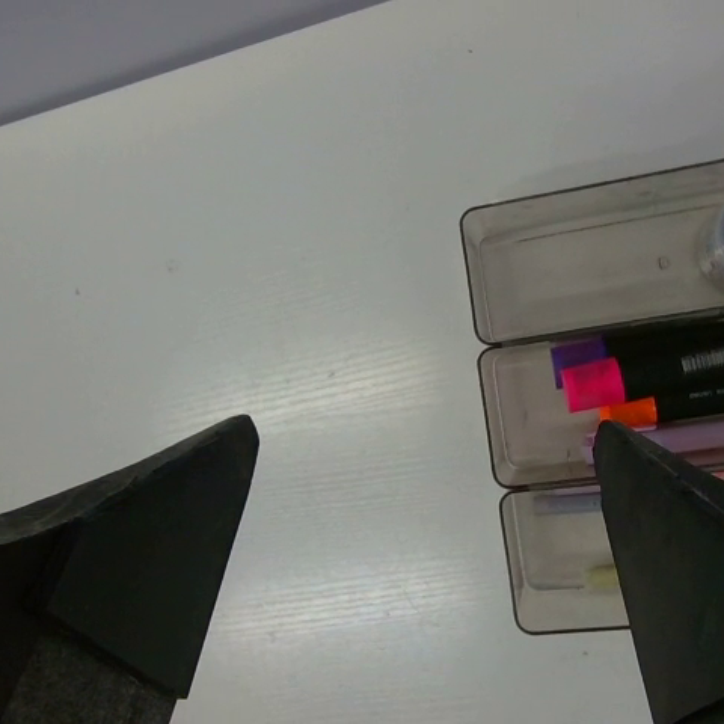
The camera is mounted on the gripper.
Are the gripper fingertips closer than 0.091 metres to the highlighter at (614,380)? (Y/N)
N.
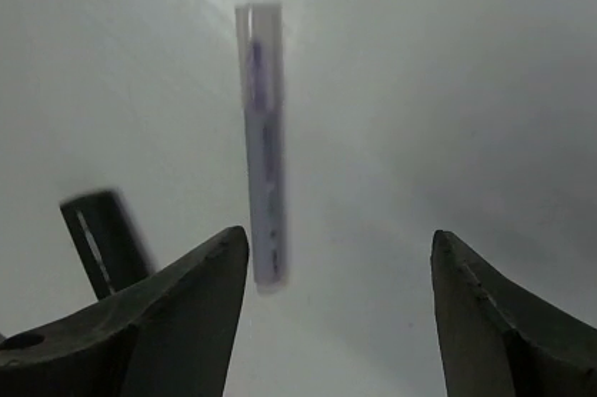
Are the gripper fingertips closer than 0.2 metres to the marker at (257,20)? (Y/N)
Y.
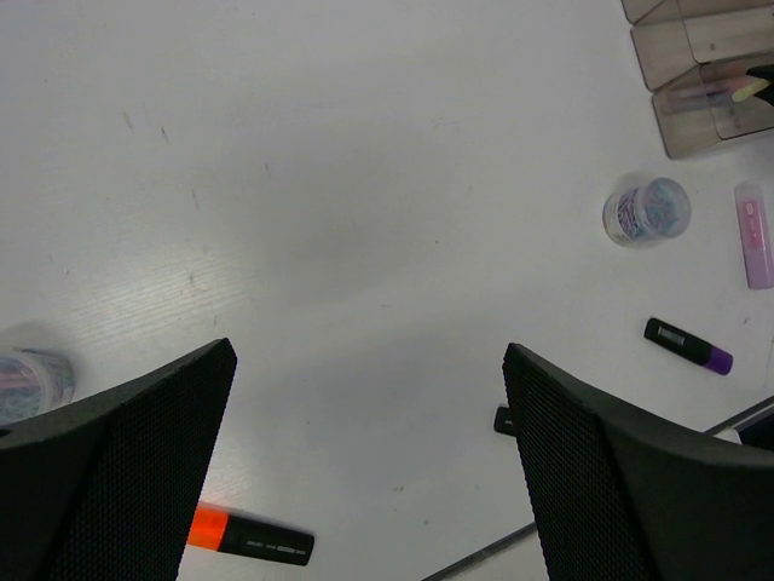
Are the gripper fingertips closer than 0.1 metres to the orange-capped highlighter? (Y/N)
N.
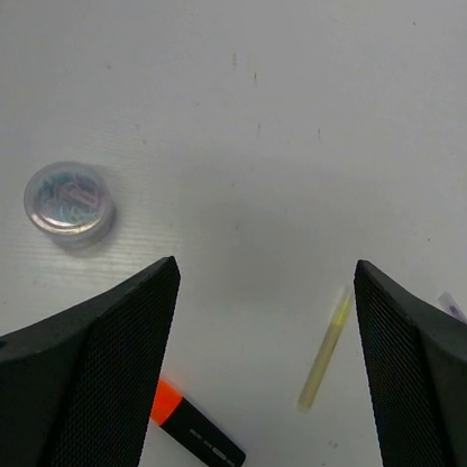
Are the gripper fingertips closer than 0.4 metres to the orange-capped highlighter? (Y/N)
Y.
